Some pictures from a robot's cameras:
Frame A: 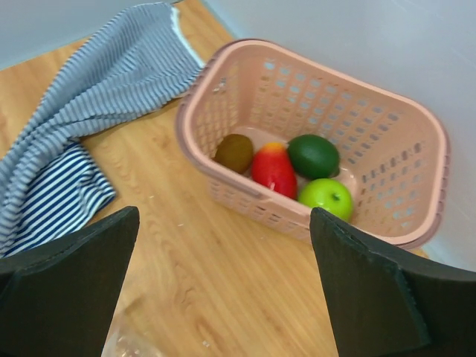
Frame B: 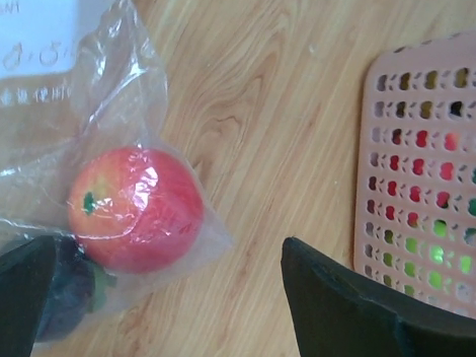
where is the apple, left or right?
left

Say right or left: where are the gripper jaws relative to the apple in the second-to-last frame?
left

